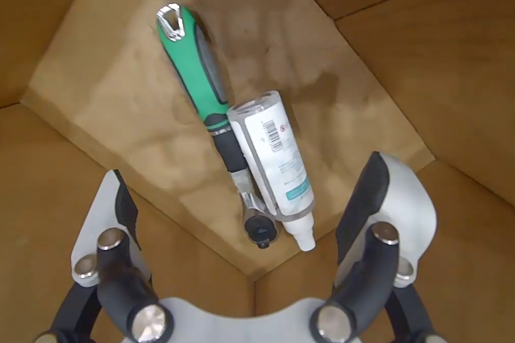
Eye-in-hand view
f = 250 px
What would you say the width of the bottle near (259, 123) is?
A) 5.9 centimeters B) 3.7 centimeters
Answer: B) 3.7 centimeters
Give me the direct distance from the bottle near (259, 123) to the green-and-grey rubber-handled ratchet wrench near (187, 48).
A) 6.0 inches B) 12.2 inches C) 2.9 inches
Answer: C) 2.9 inches
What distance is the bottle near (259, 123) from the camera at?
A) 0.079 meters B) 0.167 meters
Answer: B) 0.167 meters
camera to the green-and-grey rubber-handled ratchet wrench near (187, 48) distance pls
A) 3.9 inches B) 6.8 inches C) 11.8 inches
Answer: B) 6.8 inches
